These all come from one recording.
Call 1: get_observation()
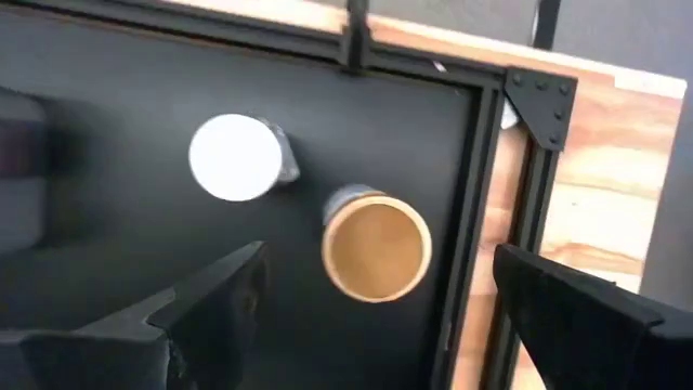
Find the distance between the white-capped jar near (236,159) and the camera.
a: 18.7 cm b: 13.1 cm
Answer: a
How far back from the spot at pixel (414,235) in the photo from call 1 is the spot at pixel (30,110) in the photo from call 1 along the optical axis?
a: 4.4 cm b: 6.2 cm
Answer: b
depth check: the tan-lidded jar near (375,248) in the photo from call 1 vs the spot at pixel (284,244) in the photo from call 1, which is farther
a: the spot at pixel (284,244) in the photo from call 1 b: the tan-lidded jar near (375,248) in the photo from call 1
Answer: a
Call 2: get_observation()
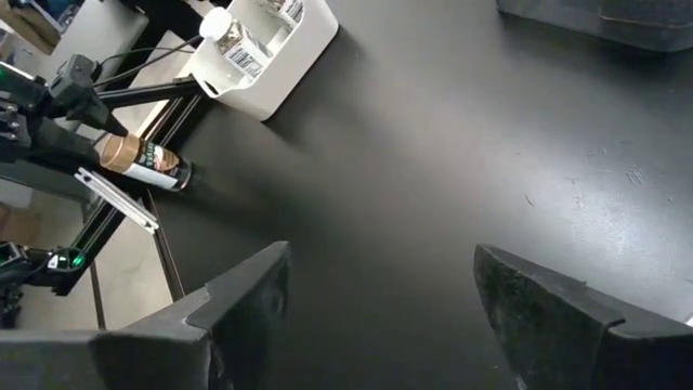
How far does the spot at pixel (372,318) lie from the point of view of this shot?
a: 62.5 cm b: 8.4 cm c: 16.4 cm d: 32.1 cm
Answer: d
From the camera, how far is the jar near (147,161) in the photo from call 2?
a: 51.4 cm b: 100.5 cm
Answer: a
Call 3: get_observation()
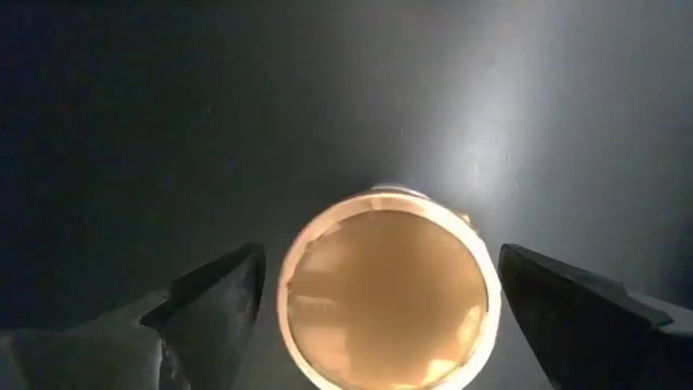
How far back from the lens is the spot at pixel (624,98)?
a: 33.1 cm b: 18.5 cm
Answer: b
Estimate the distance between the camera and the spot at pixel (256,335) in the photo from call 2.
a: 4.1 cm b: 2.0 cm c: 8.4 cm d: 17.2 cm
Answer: c
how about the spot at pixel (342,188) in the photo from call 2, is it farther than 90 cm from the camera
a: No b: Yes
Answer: a
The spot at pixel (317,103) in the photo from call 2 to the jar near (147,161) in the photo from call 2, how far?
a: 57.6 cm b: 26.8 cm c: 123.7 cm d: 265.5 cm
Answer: b
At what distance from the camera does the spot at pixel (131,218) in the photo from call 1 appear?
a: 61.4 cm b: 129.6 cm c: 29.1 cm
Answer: c
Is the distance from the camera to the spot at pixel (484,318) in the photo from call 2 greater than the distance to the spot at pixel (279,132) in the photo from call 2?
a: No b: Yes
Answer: a
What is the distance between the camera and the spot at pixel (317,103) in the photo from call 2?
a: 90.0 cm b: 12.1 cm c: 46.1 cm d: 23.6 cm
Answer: c
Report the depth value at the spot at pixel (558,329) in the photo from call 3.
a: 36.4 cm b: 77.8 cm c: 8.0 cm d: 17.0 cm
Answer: c
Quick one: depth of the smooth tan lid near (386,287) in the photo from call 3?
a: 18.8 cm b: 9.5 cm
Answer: b
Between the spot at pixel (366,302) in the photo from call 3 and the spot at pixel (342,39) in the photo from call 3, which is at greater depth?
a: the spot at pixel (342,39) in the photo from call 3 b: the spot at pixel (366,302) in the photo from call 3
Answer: a
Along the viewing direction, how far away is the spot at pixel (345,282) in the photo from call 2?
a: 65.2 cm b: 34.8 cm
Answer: b
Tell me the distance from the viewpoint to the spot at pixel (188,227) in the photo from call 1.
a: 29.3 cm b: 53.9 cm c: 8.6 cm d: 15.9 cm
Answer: a
